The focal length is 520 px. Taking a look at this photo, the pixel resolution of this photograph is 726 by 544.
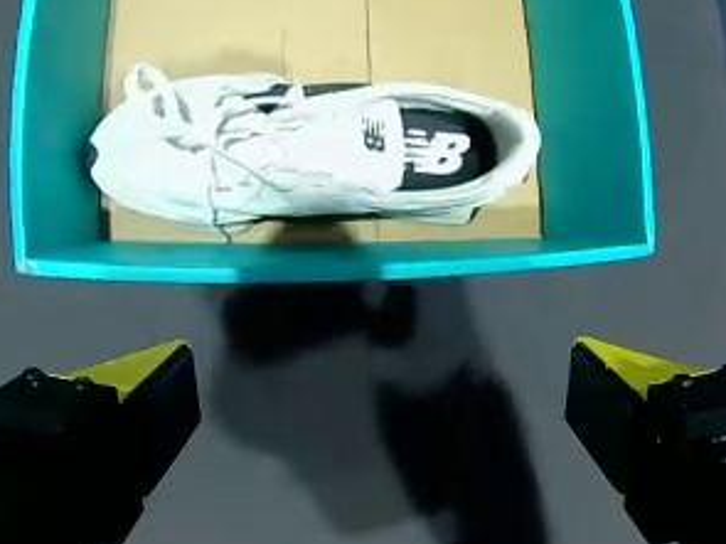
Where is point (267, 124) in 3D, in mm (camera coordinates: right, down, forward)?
(-57, -85, 292)

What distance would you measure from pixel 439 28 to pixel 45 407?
0.400 metres

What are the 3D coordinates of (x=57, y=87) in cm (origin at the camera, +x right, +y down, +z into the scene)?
(-18.8, -10.2, 26.4)

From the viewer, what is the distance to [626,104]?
29.0 cm

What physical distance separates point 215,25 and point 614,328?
17.20 inches

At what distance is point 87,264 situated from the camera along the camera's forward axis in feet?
0.773

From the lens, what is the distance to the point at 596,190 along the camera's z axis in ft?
1.110

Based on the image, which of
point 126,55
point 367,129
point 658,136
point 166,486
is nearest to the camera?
point 367,129

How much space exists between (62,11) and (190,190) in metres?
0.141

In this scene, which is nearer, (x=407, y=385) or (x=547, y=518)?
(x=407, y=385)

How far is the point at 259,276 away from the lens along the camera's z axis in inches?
9.95

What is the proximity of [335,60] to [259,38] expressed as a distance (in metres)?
0.062

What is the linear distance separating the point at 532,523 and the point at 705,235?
34.2 centimetres

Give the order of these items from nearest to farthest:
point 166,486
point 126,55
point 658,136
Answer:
point 126,55, point 166,486, point 658,136

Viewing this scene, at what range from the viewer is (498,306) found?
0.426 meters

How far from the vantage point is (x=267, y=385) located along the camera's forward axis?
0.400 m

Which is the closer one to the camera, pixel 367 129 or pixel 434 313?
pixel 367 129

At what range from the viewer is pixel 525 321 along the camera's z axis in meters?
0.432

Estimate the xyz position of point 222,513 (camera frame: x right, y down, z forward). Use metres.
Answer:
(-0.118, 0.211, 0.404)

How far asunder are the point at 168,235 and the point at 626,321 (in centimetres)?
40.8

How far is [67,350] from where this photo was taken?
0.369m

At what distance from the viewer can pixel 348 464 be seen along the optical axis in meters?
0.418
